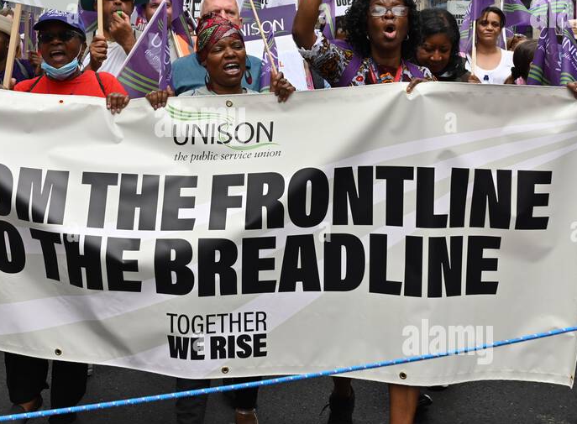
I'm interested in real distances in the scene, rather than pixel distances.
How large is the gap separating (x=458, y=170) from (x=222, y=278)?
1.11 m

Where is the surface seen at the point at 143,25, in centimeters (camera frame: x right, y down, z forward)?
(-114, -146, 679)

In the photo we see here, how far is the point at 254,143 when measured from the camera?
3.82 meters

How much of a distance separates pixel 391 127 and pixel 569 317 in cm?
108

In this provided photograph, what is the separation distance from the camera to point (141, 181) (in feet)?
12.6

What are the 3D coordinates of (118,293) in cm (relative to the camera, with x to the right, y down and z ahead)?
(-74, 35, 378)

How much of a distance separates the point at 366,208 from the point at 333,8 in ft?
16.5

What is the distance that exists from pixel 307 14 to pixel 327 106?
472 mm

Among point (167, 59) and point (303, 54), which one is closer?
point (303, 54)

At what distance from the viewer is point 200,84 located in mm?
4336

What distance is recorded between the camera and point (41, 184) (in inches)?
151

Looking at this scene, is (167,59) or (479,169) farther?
(167,59)

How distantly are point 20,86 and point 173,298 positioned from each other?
1.33 m

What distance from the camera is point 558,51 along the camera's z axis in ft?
13.5

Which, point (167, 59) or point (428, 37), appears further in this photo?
point (167, 59)

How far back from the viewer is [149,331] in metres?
3.77

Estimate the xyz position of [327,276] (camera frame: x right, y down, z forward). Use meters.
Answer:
(0.16, 0.27, 3.79)

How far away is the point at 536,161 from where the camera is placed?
385 cm

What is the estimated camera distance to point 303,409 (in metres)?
4.61

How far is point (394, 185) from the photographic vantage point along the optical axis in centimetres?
381

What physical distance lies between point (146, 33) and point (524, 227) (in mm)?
2400
